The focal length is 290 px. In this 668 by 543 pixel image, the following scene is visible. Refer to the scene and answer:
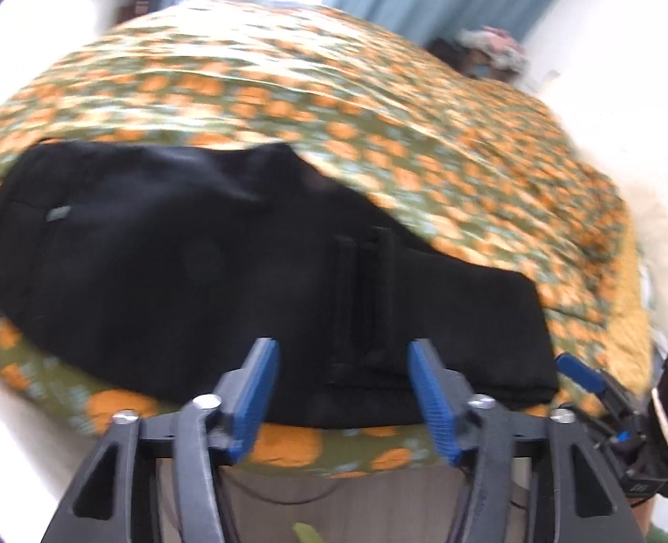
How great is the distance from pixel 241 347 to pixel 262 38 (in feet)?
2.322

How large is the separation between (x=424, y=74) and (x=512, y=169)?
1.734ft

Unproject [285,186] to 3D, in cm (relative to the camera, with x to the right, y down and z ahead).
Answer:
(-4.3, -7.6, 25.3)

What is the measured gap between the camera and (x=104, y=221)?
155 mm

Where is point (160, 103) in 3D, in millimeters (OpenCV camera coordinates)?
(-236, -224, 295)

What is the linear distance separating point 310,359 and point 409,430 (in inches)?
3.98

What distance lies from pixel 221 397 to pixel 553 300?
515mm

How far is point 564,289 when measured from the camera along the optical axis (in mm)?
431

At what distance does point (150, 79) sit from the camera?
30.9 cm

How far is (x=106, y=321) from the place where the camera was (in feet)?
0.468

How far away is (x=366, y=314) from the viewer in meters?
0.230

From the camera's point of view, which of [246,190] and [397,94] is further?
[397,94]

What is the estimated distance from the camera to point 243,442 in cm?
6.9

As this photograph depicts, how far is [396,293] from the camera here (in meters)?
0.249

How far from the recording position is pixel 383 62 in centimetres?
73.4

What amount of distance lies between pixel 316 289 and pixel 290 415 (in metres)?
0.096

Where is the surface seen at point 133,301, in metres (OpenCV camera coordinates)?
(-0.128, 0.019, 0.154)

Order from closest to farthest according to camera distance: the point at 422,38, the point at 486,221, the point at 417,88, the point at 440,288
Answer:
the point at 440,288 → the point at 486,221 → the point at 417,88 → the point at 422,38

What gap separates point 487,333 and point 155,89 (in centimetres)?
53.7

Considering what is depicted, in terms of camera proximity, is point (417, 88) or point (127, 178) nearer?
point (127, 178)

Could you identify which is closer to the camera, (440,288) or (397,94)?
(440,288)

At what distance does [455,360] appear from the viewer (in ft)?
0.777

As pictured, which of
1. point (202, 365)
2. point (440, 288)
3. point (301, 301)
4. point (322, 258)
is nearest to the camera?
point (202, 365)
